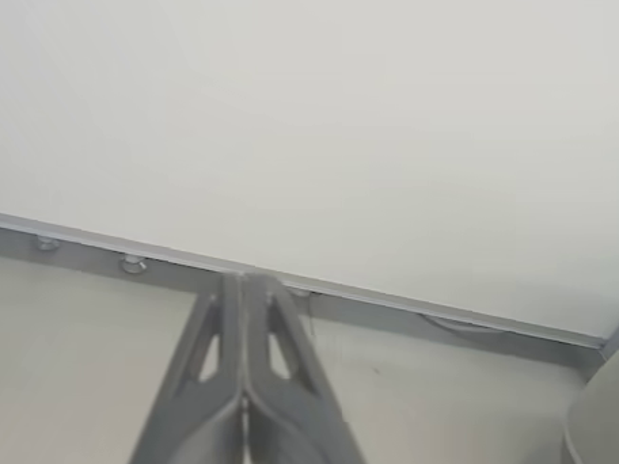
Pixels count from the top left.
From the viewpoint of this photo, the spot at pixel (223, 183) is 0.790 m away.
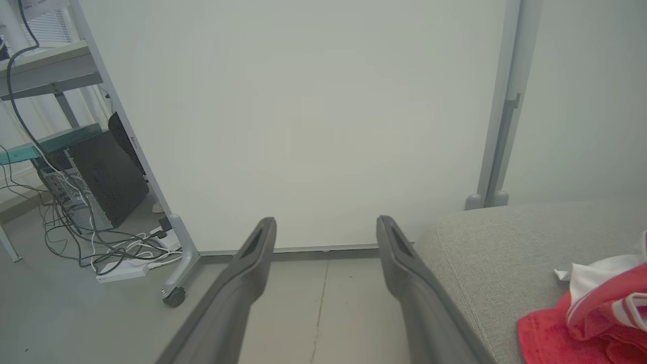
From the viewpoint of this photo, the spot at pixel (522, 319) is 0.249 m away.
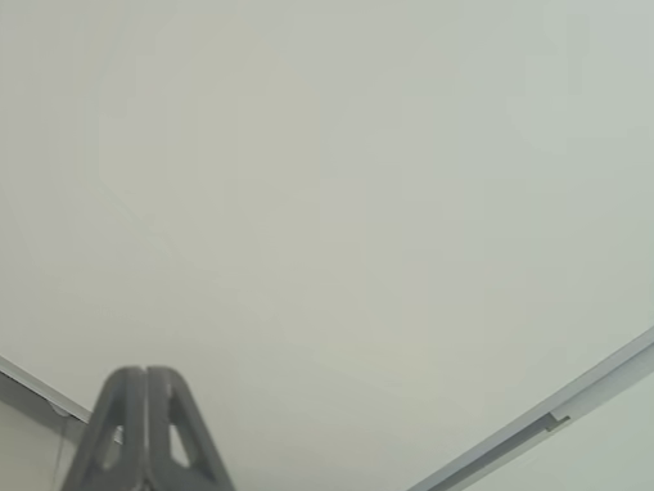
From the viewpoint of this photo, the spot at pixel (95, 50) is 0.609 m away.
